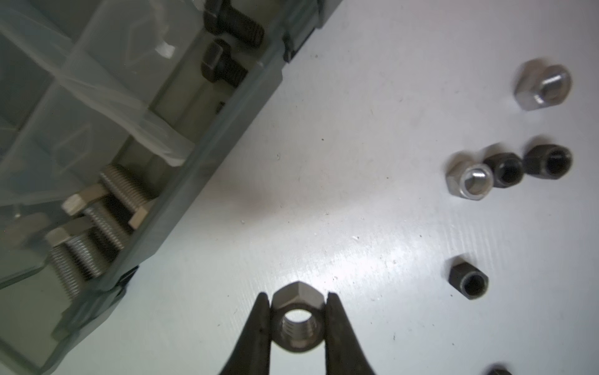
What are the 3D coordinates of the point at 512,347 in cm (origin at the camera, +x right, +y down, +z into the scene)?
(16.8, 11.9, 16.5)

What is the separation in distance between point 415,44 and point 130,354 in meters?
0.31

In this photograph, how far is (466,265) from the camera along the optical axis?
0.502ft

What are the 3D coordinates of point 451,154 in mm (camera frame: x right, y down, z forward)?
(109, -21, 149)

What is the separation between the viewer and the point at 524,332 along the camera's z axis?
16.3 cm

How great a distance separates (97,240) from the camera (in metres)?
0.15

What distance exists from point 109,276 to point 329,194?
13.7cm

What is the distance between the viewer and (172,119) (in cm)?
14.7

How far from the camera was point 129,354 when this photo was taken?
170 mm

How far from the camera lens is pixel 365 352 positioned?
0.548ft

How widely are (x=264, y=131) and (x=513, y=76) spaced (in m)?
0.17

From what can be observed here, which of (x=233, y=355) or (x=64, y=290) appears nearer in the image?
(x=233, y=355)

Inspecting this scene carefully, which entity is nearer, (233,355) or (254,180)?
(233,355)

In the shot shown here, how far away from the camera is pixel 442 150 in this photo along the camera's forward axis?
149mm

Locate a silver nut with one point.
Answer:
[297, 321]

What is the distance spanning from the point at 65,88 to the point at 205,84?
6.9cm

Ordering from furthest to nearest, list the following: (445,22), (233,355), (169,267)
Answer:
(169,267), (445,22), (233,355)

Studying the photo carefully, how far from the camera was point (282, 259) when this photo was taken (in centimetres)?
15.9
